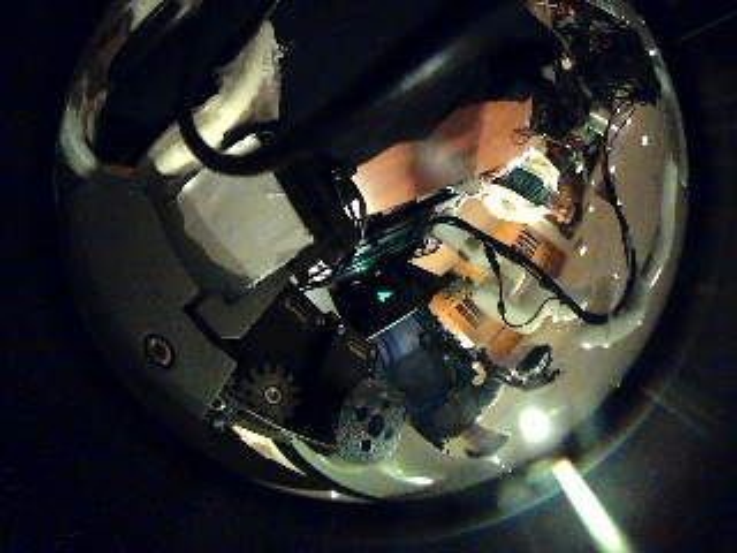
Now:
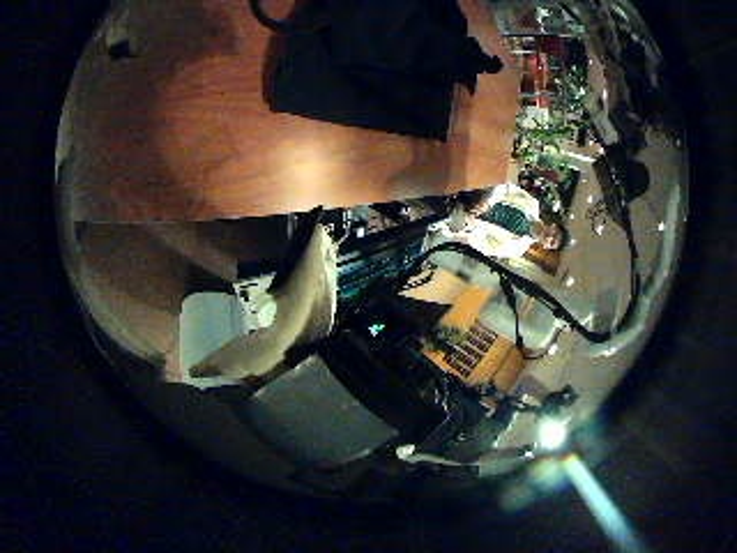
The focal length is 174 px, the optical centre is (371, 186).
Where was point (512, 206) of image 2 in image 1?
[532, 172]
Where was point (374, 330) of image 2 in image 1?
[382, 297]
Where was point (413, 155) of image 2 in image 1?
[412, 163]
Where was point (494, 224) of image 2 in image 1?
[510, 190]
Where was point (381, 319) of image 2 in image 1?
[389, 286]
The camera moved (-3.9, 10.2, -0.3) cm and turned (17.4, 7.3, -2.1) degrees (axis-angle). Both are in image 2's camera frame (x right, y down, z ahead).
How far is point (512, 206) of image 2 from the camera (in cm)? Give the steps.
Same point in image 1: (532, 172)
Lens distortion: too large to triangulate
Estimated depth ≈ 103.6 cm
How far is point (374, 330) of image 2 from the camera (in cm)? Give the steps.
Same point in image 1: (382, 297)
Lens distortion: too large to triangulate
Estimated depth ≈ 36.0 cm
